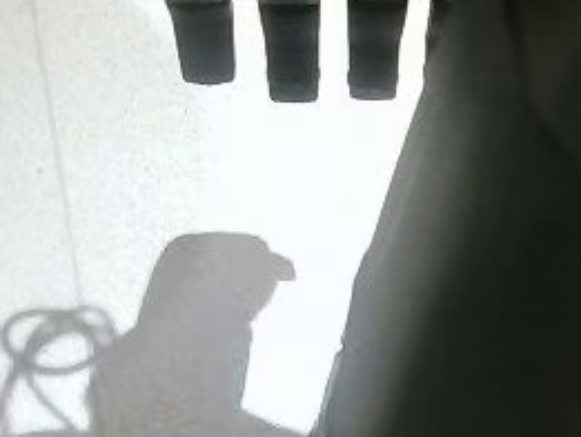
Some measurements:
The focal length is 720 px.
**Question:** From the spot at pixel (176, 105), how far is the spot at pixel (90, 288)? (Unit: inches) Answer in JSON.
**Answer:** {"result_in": 6.8}

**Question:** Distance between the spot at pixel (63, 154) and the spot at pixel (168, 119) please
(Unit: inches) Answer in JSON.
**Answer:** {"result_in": 3.6}

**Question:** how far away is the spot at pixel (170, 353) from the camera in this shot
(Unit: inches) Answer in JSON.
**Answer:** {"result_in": 23.8}

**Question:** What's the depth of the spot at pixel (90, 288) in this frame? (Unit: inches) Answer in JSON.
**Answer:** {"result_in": 24.0}

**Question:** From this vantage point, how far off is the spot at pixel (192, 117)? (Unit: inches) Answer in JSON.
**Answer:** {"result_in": 26.1}

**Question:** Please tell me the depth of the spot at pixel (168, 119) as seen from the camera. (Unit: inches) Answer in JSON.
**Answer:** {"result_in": 25.9}

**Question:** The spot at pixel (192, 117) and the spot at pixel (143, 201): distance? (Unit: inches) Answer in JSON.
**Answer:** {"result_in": 3.5}

